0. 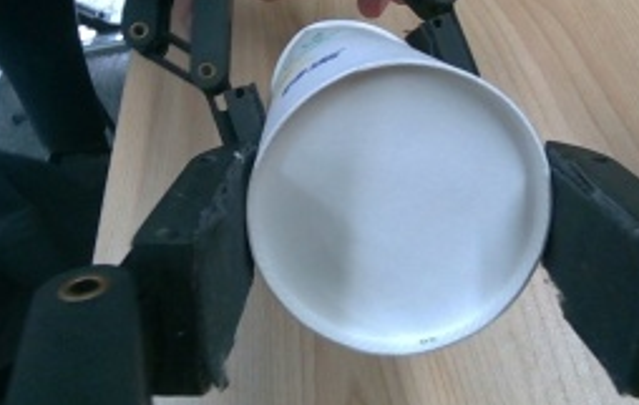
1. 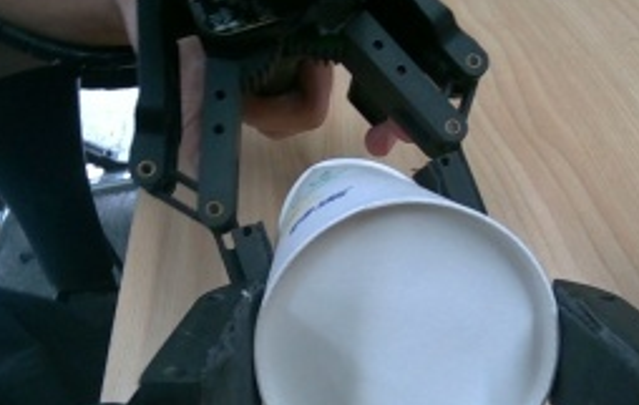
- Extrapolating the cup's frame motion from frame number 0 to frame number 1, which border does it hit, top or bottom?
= bottom
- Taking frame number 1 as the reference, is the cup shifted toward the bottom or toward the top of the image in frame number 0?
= toward the top
